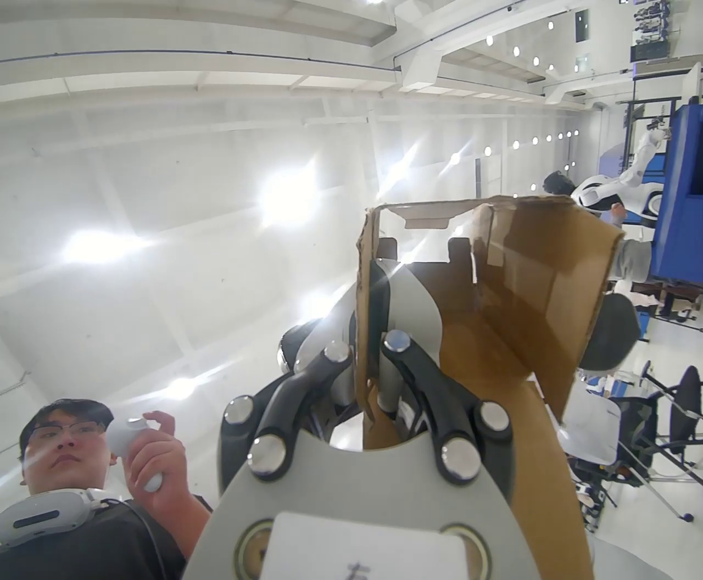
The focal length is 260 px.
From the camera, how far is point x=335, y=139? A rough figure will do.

14 feet.

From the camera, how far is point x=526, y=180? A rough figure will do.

22 feet.

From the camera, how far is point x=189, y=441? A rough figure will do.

11 feet.

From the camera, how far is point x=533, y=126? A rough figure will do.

22 feet.

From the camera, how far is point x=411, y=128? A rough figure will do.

16 feet.

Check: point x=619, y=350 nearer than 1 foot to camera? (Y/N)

Y.

